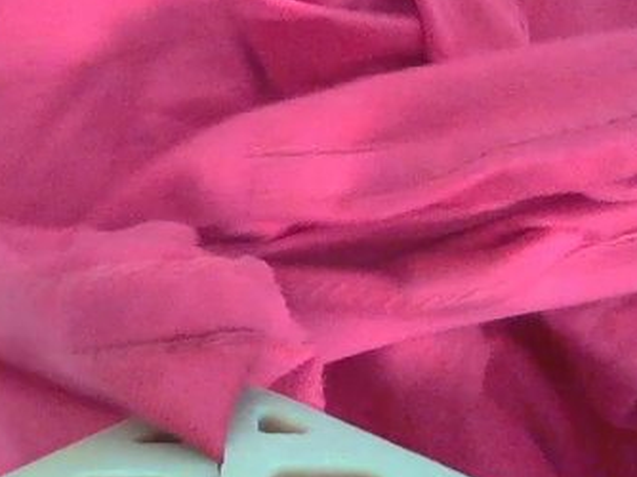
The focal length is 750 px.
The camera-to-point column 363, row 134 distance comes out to 125 mm.
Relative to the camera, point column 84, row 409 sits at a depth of 90 mm.
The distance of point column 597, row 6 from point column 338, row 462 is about 142 mm.
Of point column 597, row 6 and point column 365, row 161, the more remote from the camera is point column 597, row 6.
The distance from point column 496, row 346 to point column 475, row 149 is 44 mm.
